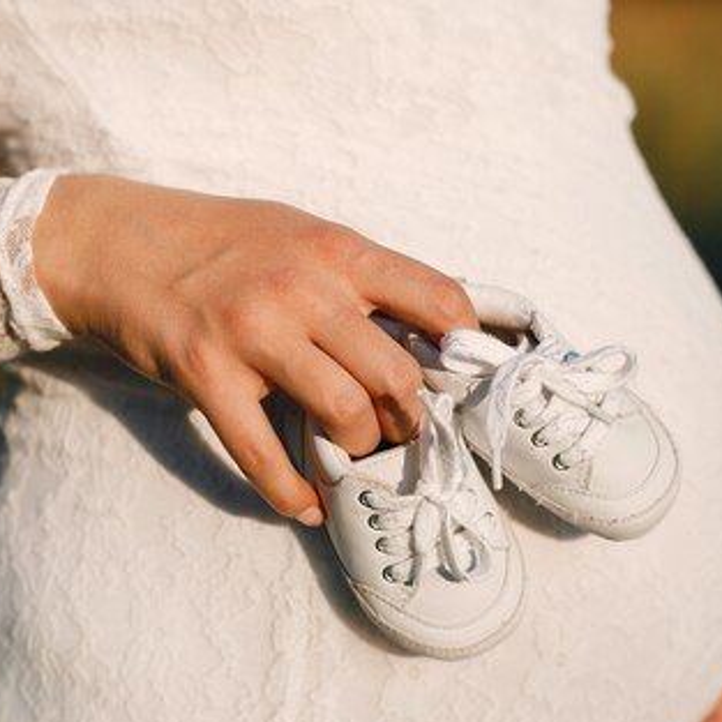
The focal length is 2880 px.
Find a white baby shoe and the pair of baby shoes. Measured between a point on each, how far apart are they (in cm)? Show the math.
White baby shoe: pixel (557, 418), depth ≈ 97.4 cm
Pair of baby shoes: pixel (446, 497), depth ≈ 96.9 cm
Difference across the image ≈ 4.6 cm
Depth difference = 97.4 - 96.9 = 0.5 cm
Distance = √(difference across the image² + depth difference²) = √(4.6² + 0.5²) = 4.6 cm
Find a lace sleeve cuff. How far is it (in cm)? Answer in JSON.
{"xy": [19, 261], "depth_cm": 96.7}
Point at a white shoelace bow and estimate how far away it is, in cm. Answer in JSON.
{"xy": [434, 504], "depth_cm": 97.0}
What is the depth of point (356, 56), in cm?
105.1
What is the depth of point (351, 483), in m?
0.97
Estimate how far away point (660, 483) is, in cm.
100.0
